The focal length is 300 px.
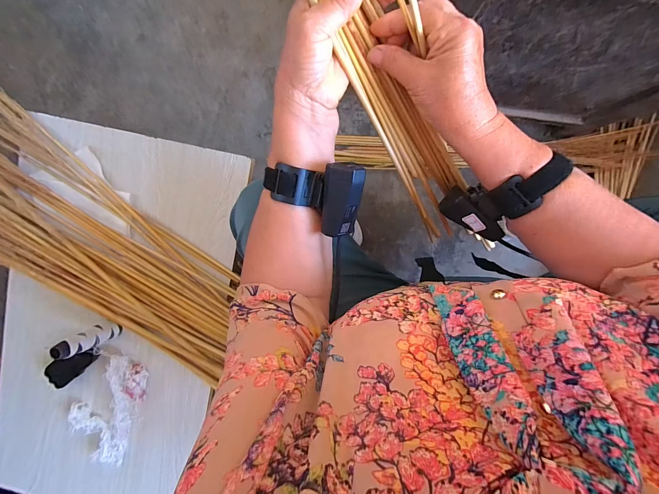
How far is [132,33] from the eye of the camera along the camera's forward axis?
0.86 metres

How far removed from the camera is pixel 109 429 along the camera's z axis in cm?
58.5

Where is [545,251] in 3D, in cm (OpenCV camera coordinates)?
(21.0, 0.5, 28.8)

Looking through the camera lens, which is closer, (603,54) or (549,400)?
(549,400)

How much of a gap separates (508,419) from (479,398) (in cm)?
2.1

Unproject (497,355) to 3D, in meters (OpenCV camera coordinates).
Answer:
(0.117, 0.076, 0.207)

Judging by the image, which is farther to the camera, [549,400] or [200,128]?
[200,128]

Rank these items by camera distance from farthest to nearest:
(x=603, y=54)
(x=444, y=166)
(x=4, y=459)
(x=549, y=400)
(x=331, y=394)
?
(x=4, y=459) → (x=603, y=54) → (x=444, y=166) → (x=331, y=394) → (x=549, y=400)

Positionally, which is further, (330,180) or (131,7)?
(131,7)

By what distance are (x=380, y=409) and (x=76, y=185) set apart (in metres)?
0.66

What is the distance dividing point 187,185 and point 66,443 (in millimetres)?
591

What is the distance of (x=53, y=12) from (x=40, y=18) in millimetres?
49

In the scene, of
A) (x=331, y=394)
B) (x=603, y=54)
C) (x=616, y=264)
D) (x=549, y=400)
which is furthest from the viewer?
(x=603, y=54)

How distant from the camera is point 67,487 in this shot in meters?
0.63

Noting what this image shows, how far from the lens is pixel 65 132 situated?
55.8cm

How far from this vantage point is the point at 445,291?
27.3 centimetres

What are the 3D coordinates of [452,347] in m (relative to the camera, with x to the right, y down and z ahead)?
(0.094, 0.077, 0.226)

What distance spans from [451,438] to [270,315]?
0.579 ft

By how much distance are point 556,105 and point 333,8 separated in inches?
24.92

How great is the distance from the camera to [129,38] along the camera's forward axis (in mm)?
863

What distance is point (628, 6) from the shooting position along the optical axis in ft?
1.20

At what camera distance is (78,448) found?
1.968 ft

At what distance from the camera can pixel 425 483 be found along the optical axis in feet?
0.52
